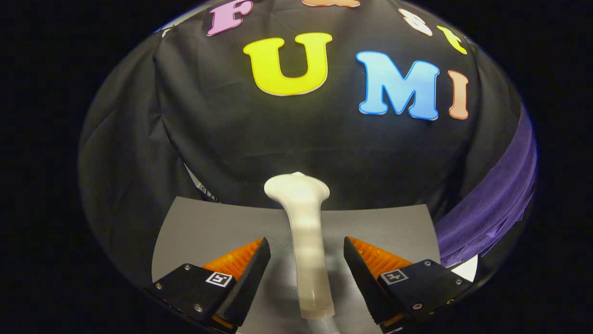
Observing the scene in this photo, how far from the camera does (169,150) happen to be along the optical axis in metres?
0.517

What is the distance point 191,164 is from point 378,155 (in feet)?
2.809

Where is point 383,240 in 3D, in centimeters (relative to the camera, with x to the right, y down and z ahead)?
(12.4, 12.0, 17.9)

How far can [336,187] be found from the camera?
0.785 metres

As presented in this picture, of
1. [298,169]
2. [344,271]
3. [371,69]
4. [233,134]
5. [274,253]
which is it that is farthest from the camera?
[298,169]

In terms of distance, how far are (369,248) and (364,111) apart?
56.3cm

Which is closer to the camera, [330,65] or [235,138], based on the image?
[330,65]

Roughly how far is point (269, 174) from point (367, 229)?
1.932 feet

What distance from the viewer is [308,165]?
0.705 m

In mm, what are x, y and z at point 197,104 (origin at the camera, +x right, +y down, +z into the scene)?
(-376, -276, 471)

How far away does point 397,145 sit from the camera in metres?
0.587

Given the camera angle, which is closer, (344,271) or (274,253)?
(344,271)

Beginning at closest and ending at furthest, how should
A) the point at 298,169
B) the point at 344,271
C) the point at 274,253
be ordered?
the point at 344,271
the point at 274,253
the point at 298,169

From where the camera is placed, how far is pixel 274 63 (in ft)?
1.381

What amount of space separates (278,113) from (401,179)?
710mm

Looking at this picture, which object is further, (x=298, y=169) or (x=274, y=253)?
(x=298, y=169)

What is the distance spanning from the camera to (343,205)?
867mm

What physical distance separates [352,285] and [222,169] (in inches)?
28.46

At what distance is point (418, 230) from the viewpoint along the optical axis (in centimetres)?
17.3

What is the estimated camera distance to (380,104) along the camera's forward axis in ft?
1.634

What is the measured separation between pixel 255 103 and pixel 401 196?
0.955 metres

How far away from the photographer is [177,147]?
0.550m

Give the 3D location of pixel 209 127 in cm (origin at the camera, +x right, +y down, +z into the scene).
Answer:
(-34.5, -18.3, 54.6)
